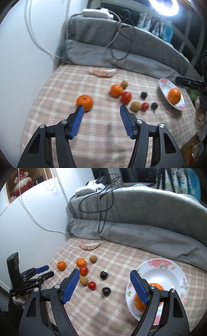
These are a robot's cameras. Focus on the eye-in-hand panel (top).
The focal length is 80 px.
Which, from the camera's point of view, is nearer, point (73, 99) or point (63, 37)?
point (73, 99)

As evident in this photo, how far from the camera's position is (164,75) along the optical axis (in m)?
0.344

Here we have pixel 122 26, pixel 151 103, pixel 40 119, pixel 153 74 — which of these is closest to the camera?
pixel 40 119

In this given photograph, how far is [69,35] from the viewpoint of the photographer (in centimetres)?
28.1

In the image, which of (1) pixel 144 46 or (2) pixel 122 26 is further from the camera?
(1) pixel 144 46

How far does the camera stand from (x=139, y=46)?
30.7 cm

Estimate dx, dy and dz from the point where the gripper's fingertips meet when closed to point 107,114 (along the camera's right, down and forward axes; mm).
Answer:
(13, 35, 50)

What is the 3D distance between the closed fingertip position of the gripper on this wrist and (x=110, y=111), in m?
0.069

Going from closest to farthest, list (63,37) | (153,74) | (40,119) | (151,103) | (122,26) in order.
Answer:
(40,119)
(151,103)
(122,26)
(63,37)
(153,74)

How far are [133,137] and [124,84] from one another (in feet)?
0.657

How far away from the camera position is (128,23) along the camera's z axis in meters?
0.258

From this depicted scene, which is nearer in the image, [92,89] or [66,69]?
[92,89]

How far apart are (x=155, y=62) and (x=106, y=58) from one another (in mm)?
264

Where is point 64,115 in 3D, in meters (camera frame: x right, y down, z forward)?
(-0.086, 0.068, 0.160)

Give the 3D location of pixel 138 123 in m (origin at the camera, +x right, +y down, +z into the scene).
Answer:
(0.039, 0.040, 0.071)

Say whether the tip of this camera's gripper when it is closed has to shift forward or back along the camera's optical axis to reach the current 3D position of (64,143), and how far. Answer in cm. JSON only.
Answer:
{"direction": "back", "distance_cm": 8.4}

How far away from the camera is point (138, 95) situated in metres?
0.245

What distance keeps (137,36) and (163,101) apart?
296mm

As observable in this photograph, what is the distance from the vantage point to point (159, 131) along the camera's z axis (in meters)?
0.053

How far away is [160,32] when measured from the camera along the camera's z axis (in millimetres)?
469

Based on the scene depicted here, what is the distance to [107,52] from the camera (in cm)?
31.5

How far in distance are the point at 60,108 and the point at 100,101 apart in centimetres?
10.5

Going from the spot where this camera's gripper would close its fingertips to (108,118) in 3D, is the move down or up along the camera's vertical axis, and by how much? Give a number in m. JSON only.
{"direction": "down", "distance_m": 0.040}

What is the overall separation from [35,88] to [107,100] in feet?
0.726

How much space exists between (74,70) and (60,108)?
0.527ft

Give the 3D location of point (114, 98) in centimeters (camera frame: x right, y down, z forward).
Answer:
(3.6, 3.6, 22.3)

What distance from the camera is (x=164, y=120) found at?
0.590ft
